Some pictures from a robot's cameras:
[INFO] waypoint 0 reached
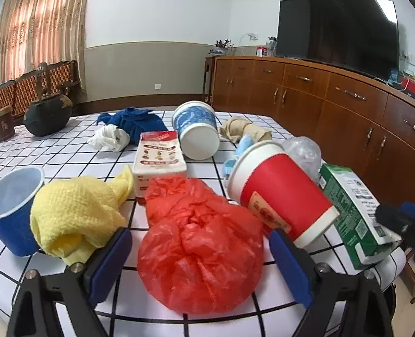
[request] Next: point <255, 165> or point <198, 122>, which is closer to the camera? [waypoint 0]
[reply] point <255, 165>
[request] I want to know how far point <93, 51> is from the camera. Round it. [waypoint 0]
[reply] approximately 1.7 m
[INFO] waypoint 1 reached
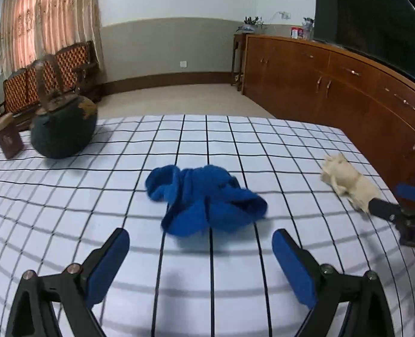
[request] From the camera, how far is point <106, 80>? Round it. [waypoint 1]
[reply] approximately 2.0 m
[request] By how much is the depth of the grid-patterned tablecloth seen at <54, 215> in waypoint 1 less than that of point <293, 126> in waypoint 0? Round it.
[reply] 1.0 m
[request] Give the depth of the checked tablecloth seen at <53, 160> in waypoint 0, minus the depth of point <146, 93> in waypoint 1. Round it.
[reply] -1.8 m
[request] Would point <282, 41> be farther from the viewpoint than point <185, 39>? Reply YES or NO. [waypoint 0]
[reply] NO
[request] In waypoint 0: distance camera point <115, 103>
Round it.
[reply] approximately 2.2 m
